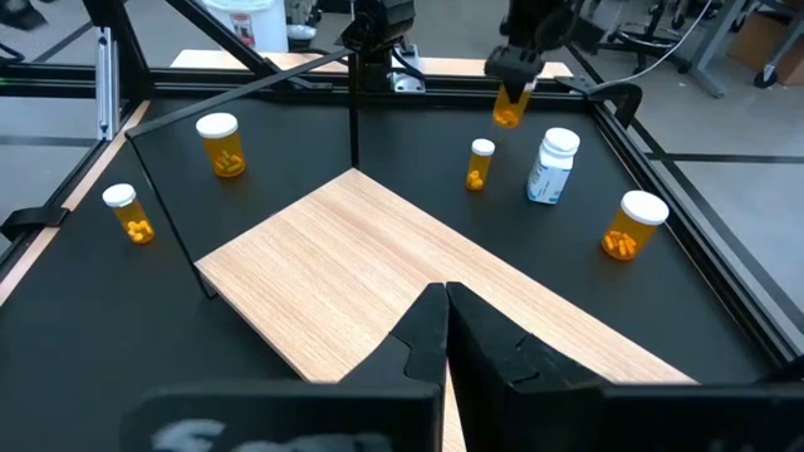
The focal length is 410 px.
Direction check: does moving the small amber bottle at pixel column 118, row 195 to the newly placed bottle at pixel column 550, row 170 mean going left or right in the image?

Right.

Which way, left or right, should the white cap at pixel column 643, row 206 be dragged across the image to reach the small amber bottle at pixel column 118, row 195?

Left.

